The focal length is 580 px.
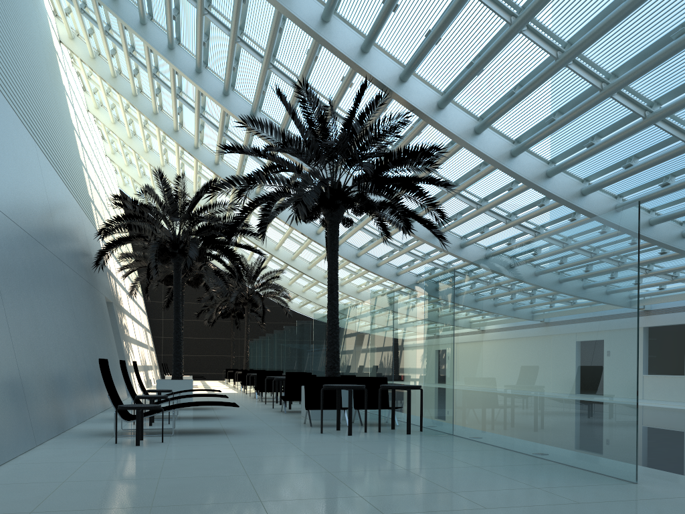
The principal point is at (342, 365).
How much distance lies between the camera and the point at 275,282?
35776mm

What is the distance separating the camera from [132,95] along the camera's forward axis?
22193mm

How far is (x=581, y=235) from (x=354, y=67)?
304 inches

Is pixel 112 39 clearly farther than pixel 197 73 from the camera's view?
Yes

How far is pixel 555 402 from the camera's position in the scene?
6.66 metres

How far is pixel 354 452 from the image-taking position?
7.25 m

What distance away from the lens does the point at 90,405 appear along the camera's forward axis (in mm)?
11825

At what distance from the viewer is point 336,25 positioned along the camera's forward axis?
1168 centimetres

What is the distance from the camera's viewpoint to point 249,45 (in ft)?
47.0

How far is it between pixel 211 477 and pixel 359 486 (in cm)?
145

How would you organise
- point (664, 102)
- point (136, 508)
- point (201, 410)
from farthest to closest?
1. point (201, 410)
2. point (664, 102)
3. point (136, 508)

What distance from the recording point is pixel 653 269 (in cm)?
1736

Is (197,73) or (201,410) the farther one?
(197,73)

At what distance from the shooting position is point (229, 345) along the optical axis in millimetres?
41582

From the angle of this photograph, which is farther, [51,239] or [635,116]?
[51,239]

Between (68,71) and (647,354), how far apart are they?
79.4ft

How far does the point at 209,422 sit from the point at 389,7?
813 centimetres

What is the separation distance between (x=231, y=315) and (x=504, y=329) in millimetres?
32174

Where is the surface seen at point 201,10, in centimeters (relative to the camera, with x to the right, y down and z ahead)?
(-338, -847, 1392)

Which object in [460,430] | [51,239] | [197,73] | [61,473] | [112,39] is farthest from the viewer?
[112,39]

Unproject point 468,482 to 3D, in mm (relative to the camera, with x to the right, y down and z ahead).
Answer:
(1179, 1090, 5453)

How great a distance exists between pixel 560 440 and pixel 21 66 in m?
13.2

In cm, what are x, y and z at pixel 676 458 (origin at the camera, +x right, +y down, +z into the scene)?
(419, 117, 732)
